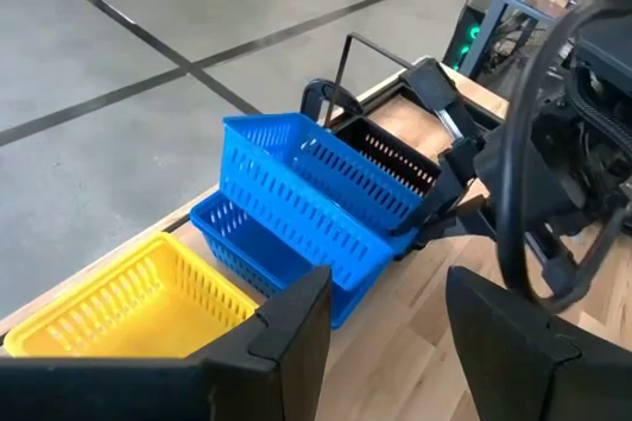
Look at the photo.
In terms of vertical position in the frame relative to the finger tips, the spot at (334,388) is further down.
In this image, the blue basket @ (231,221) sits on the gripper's left.
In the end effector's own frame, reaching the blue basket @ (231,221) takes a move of 14.3cm left, 8.1cm down and 26.8cm forward.
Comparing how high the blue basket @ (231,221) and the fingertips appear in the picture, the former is higher.
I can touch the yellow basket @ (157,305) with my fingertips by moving 18.4cm left, 12.5cm down and 18.3cm forward.
